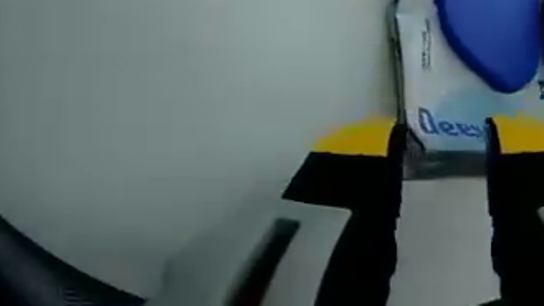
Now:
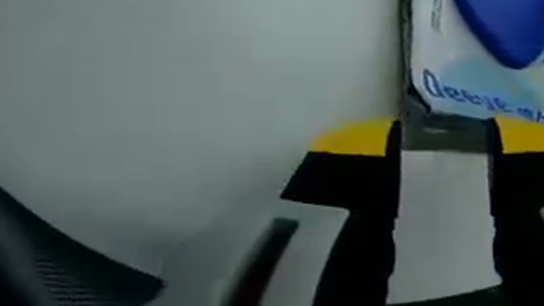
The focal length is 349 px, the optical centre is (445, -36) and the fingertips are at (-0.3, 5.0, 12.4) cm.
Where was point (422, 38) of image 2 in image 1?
[414, 78]
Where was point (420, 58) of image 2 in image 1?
[414, 97]
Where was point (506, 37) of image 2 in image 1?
[498, 63]
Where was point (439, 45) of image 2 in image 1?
[430, 83]
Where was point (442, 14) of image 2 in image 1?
[432, 51]
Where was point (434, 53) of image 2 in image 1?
[426, 91]
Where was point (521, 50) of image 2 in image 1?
[514, 74]
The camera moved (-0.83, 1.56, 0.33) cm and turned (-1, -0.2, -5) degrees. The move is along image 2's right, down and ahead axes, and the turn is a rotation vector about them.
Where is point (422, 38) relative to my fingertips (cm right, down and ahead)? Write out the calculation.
Same point in image 1: (414, 78)
Lens distortion: too large to triangulate
Depth: about 15.5 cm
Right of the camera = (x - centre x) * depth / focal length = (422 - 445) * 15.5 / 349 = -1.0 cm
Down from the camera = (y - centre y) * depth / focal length = (38 - (-36)) * 15.5 / 349 = 3.3 cm
From the fingertips = (right, down, depth) - fingertips = (-1.0, 3.3, 15.5) - (-0.3, 5.0, 12.4) = (-0.7, -1.7, 3.1) cm
Would the fingertips close on that exact spot? no
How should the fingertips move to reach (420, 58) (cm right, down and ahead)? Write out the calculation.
Same point in image 1: (414, 97)
Lens distortion: too large to triangulate
Depth: about 14.7 cm
Right of the camera = (x - centre x) * depth / focal length = (420 - 445) * 14.7 / 349 = -1.1 cm
Down from the camera = (y - centre y) * depth / focal length = (58 - (-36)) * 14.7 / 349 = 4.0 cm
From the fingertips = (right, down, depth) - fingertips = (-1.1, 4.0, 14.7) - (-0.3, 5.0, 12.4) = (-0.8, -1.0, 2.3) cm
Would the fingertips close on that exact spot? no
